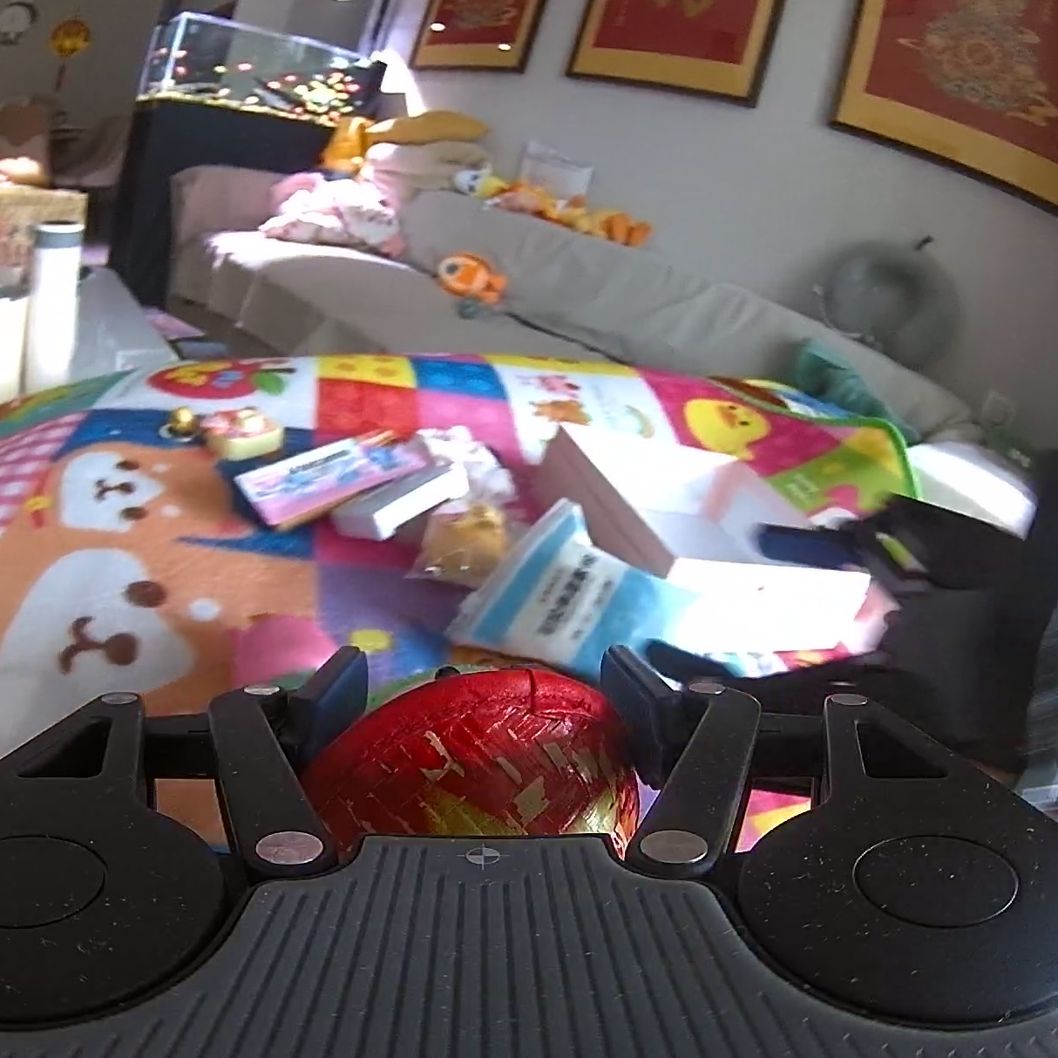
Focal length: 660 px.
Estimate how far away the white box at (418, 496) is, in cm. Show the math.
Real size ≈ 8.9 cm
Edge pixels: (339, 534), (466, 474)
Size in pixels = √((466 − 339)² + (534 − 474)²) = 140 px
Distance from the camera = focal length × real size ÷ size in pixels = 660 × 8.9 ÷ 140 = 42.0 cm
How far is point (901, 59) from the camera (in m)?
1.054
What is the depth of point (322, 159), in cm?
220.8
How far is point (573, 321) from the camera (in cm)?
160.1
